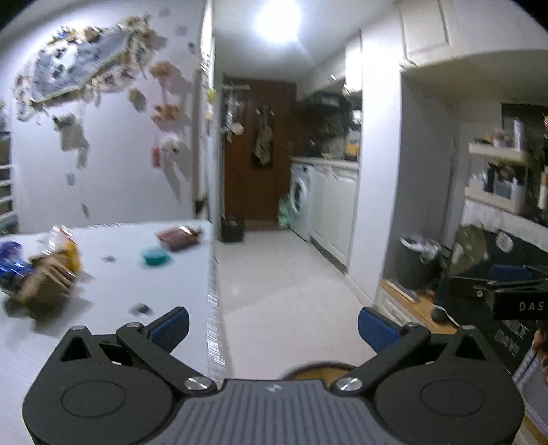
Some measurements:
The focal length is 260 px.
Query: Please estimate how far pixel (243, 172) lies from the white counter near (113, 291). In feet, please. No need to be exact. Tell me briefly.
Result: Just about 10 feet.
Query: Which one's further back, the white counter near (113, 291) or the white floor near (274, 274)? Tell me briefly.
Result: The white floor sits farther back.
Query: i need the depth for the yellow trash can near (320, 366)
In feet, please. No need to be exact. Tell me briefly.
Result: It's roughly 2 feet from the lens.
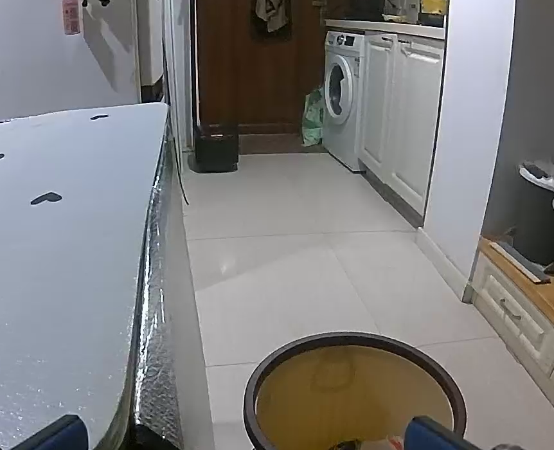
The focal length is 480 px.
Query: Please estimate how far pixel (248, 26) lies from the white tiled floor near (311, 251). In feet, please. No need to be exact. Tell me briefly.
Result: Just about 6 feet.
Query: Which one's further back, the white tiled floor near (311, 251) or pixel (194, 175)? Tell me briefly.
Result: Pixel (194, 175) sits farther back.
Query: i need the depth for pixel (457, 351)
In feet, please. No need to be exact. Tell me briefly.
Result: It's roughly 5 feet from the lens.
